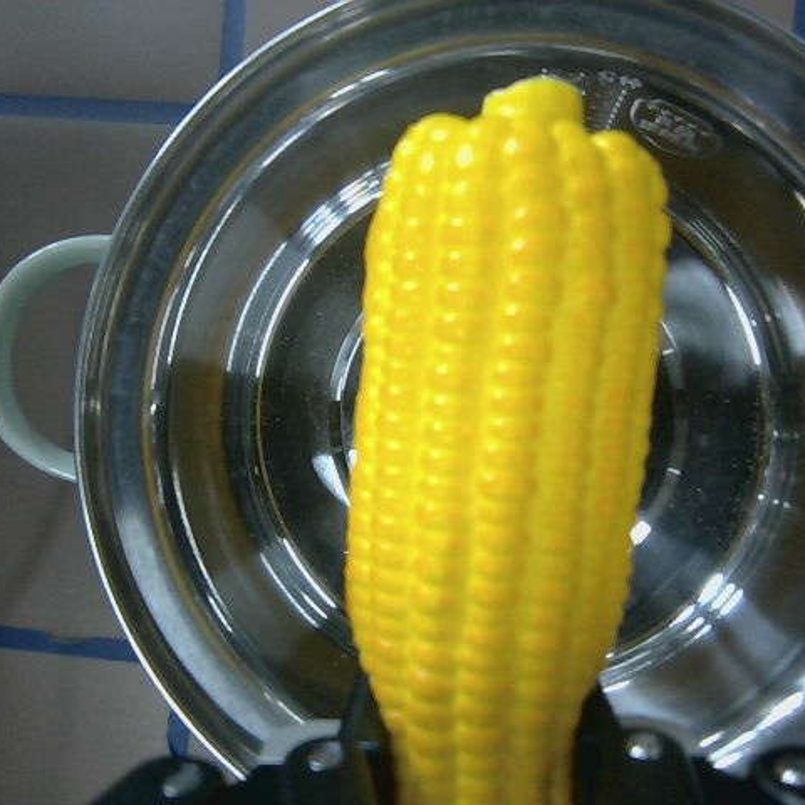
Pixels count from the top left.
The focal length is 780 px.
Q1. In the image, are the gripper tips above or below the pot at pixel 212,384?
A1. below

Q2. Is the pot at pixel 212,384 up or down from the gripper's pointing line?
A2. up

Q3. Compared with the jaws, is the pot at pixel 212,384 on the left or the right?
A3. left

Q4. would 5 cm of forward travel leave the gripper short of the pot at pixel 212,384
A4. yes

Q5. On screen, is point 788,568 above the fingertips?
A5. yes

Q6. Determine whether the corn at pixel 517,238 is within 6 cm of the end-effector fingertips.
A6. no

